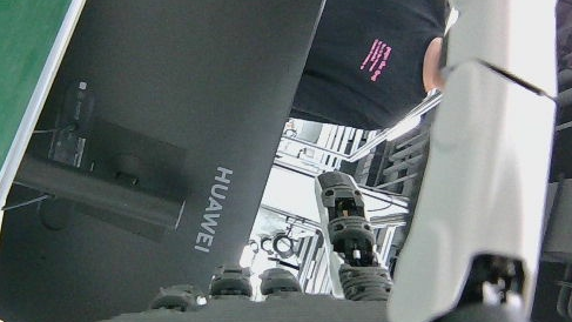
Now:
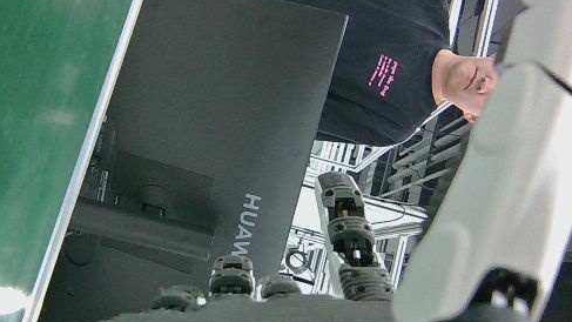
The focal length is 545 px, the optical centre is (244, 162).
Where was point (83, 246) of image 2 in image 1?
[58, 210]
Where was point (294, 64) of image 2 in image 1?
[271, 40]
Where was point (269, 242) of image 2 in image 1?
[239, 216]
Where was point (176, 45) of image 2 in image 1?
[157, 15]
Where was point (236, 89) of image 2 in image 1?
[213, 63]
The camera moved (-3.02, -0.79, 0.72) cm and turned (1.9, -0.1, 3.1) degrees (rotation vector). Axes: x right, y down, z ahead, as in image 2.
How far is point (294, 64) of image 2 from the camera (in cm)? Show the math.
Same point in image 1: (271, 40)
Lens distortion: small
Without the rotation = (271, 40) rotated by (-1.9, 0.1, -3.1) degrees = (266, 58)
Parallax in x = 266 - 294 = -28 px
Pixels from centre = 266 - 244 = 22 px
Depth = (focal length * move right - pixels from centre * move ahead) / parallax = (545 * (-3.02) - 22 * 0.72) / (-28) = (-1645.9 - 15.84) / (-28) = -1661.74 / (-28) = 59.3 cm
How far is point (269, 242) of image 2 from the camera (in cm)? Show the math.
Same point in image 1: (239, 216)
Lens distortion: small
Without the rotation = (239, 216) rotated by (-1.9, 0.1, -3.1) degrees = (243, 234)
Parallax in x = 243 - 269 = -26 px
Pixels from centre = 243 - 244 = -1 px
Depth = (focal length * move right - pixels from centre * move ahead) / parallax = (545 * (-3.02) - (-1) * 0.72) / (-26) = (-1645.9 - (-0.72)) / (-26) = -1645.18 / (-26) = 63.3 cm
